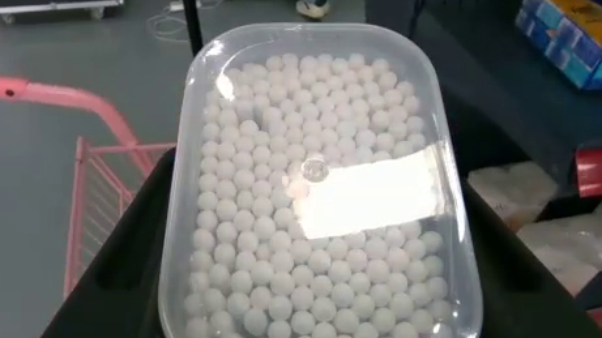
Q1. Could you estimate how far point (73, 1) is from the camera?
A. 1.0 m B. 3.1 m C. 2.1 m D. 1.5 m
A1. C

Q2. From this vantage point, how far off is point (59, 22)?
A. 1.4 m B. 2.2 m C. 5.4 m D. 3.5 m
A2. B

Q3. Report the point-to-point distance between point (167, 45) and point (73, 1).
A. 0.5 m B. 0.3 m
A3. A

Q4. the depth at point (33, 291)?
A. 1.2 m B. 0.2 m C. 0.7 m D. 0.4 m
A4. A

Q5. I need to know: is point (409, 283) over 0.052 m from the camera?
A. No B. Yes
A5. B

